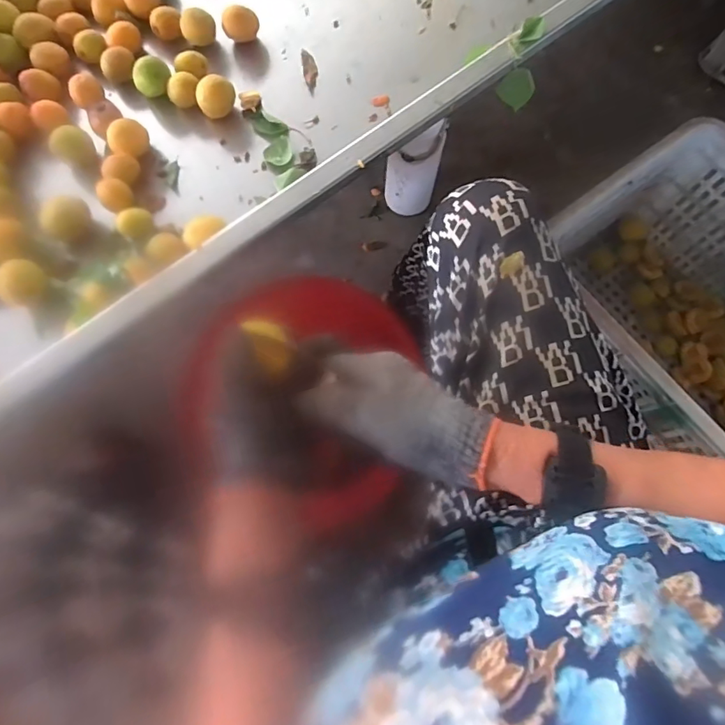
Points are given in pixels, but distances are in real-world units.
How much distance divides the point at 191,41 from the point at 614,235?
0.755 meters

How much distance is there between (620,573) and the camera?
10.15 inches

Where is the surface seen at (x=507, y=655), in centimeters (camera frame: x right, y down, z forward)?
(6.7, 13.2, 24.9)

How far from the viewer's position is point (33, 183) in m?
0.527

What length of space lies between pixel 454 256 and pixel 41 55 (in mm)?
535

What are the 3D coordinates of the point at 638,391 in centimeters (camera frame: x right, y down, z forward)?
(34.3, 3.1, 63.0)

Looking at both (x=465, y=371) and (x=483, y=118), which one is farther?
(x=483, y=118)

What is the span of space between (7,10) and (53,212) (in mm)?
290

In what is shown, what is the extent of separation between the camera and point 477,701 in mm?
236

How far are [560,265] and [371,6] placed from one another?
1.364 feet

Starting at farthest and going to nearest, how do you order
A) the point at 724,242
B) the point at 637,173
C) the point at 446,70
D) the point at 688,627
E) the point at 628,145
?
the point at 628,145, the point at 724,242, the point at 637,173, the point at 446,70, the point at 688,627

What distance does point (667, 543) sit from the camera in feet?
0.891

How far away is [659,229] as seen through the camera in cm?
86.5

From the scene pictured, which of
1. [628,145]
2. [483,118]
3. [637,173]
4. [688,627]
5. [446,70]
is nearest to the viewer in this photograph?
[688,627]

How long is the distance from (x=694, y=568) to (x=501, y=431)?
11.8 cm

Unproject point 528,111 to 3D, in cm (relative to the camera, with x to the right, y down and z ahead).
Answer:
(31.6, -48.1, 89.5)

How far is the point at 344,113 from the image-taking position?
0.535 metres

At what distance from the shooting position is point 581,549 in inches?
11.05

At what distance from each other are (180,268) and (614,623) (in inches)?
15.55

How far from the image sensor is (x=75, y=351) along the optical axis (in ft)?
1.387

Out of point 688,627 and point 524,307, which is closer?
point 688,627

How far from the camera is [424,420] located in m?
0.321
